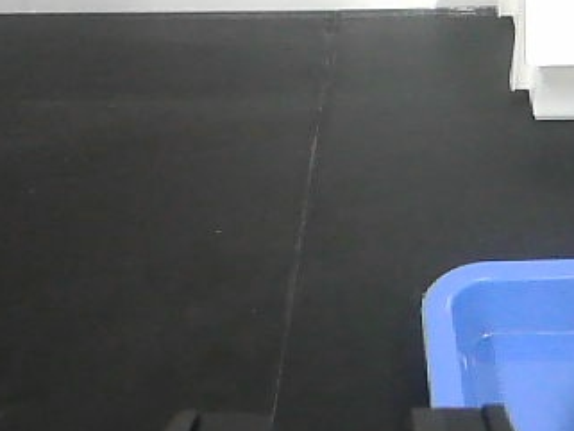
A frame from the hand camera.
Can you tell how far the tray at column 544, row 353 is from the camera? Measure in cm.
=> Somewhere near 42.0 cm.
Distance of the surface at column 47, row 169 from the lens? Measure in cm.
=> About 60.0 cm from the camera.
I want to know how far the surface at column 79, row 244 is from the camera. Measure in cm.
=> Around 52.6 cm.
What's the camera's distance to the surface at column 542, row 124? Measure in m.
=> 0.601 m.
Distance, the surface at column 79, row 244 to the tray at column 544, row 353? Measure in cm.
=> I get 27.2 cm.
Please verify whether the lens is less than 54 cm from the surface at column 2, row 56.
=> No.
